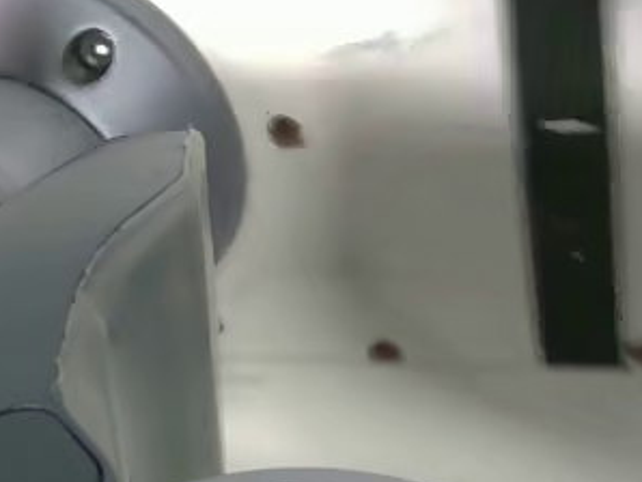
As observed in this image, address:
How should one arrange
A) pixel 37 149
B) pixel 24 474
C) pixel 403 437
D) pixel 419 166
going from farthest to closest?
pixel 403 437 → pixel 419 166 → pixel 37 149 → pixel 24 474

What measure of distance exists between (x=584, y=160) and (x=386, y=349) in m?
0.08

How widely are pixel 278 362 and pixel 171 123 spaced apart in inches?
3.38

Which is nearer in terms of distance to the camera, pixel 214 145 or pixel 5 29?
pixel 5 29

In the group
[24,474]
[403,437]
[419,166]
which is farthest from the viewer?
[403,437]

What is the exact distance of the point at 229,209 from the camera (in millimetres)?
218

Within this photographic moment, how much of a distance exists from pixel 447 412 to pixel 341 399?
3.0 centimetres

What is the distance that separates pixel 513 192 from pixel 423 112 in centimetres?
2.8

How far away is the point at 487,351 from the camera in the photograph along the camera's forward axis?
0.23 metres

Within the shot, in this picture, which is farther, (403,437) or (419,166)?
(403,437)

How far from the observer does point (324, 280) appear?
0.750ft

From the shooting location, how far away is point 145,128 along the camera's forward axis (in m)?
0.19

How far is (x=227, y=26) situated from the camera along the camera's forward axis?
19.3 centimetres

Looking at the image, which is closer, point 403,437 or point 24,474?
point 24,474

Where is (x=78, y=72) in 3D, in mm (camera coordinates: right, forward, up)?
(-56, 187, 39)

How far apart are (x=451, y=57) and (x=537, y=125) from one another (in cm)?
2.4

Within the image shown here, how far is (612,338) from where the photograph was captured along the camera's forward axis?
0.719 ft

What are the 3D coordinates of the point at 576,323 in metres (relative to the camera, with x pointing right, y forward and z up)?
(0.062, 0.219, -0.020)

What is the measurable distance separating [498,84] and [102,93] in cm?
8.8

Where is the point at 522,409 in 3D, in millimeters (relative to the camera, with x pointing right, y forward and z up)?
(53, 239, -46)

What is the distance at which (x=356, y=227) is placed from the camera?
21.7cm

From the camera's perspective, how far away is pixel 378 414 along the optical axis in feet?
0.83

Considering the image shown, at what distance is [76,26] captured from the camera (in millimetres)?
185
